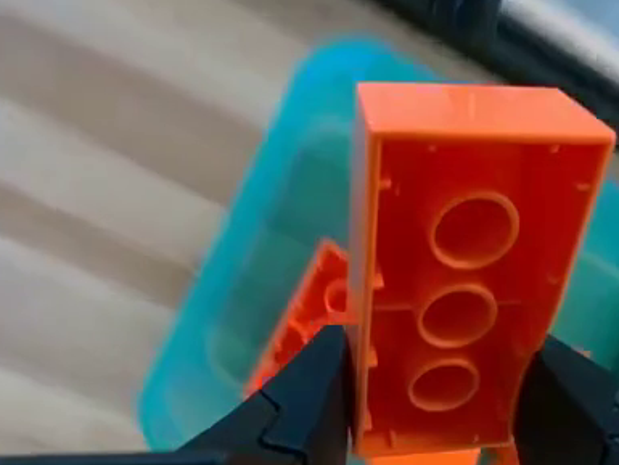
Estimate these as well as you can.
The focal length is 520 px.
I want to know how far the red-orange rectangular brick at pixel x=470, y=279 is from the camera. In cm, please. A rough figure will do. about 8 centimeters
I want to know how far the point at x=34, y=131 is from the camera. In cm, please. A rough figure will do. about 20 centimeters
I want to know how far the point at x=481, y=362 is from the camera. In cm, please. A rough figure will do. about 8 centimeters
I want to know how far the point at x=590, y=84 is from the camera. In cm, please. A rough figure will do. about 21 centimeters
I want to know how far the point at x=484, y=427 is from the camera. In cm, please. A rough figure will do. about 9 centimeters
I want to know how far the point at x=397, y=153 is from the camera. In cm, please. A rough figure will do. about 7 centimeters
